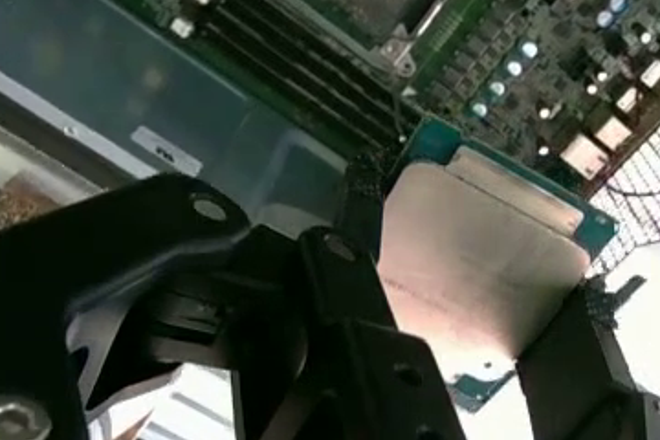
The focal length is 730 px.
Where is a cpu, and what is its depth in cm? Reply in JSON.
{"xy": [481, 248], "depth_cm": 14.4}
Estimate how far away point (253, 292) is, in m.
0.103
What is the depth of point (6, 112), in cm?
25.7
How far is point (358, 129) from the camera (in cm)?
41.2
